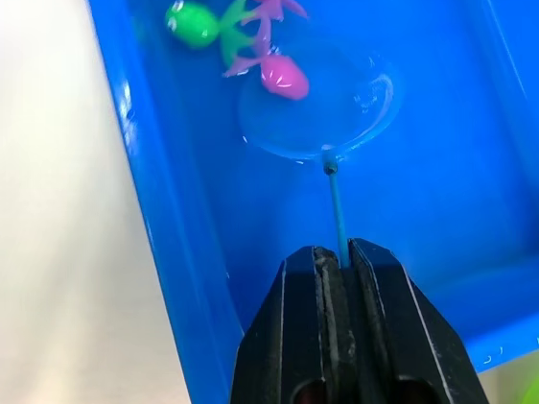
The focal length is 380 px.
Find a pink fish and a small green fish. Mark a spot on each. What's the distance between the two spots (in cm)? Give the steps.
Pink fish: pixel (282, 77), depth ≈ 16.6 cm
Small green fish: pixel (190, 21), depth ≈ 16.9 cm
Offset across the image ≈ 5.0 cm
Depth offset = 16.9 − 16.6 = 0.3 cm
Total distance = √(offset across the image² + depth offset²) = √(5.0² + 0.3²) = 5.0 cm
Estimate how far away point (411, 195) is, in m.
0.187
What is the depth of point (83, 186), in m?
0.182
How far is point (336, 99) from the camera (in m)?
0.179
